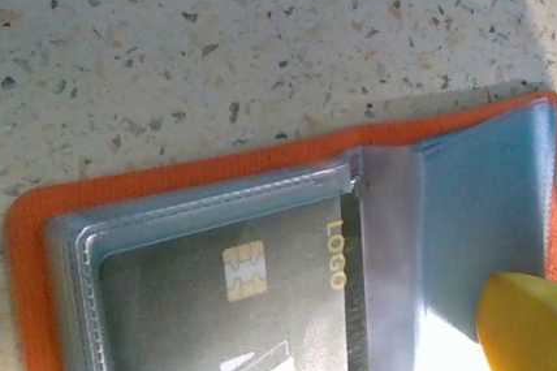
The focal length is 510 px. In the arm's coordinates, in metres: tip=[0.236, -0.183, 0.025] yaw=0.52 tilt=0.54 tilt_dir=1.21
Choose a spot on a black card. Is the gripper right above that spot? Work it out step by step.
Black card: pixel (225, 318)
Going straight down, the gripper lands at: (217, 290)
Gap right in the image: about 0.001 m
Gap up in the image: about -0.005 m
Image right, in the arm's axes = (cos(yaw), sin(yaw)) = (cos(0.52), sin(0.52)) = (0.868, 0.497)
Image up, in the arm's axes = (-sin(yaw), cos(yaw)) = (-0.497, 0.868)
Move = gap right * image right + gap up * image up = 0.001 * (0.868, 0.497) + (-0.005) * (-0.497, 0.868) = (0.003, -0.004) m
New position = tip + move = (0.236, -0.183) + (0.003, -0.004) = (0.239, -0.187) m
Distance to move = sqrt(0.003^2 + (-0.004)^2) = 0.005 m
Lined up (within 0.02 m)? 0.005 < 0.02, so yes
